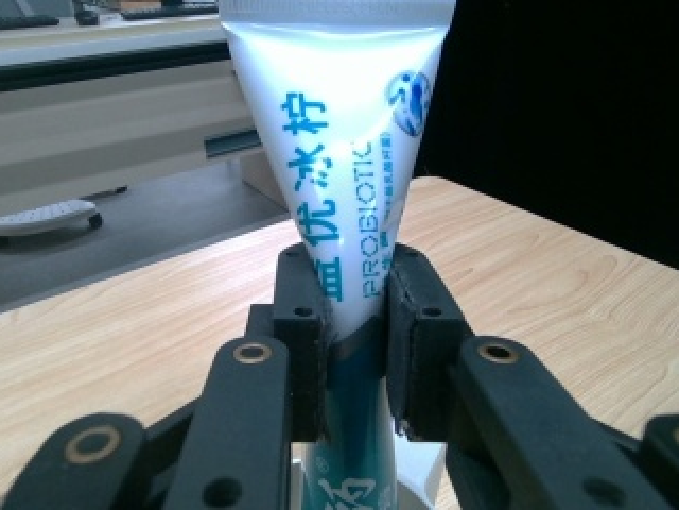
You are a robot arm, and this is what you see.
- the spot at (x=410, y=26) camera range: 7.6 cm
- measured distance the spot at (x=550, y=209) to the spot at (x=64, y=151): 114.6 cm
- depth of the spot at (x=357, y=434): 9.3 cm
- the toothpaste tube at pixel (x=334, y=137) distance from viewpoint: 7.9 cm
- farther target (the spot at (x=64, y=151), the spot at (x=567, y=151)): The spot at (x=64, y=151)
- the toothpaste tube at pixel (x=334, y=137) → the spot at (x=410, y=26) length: 2.1 cm
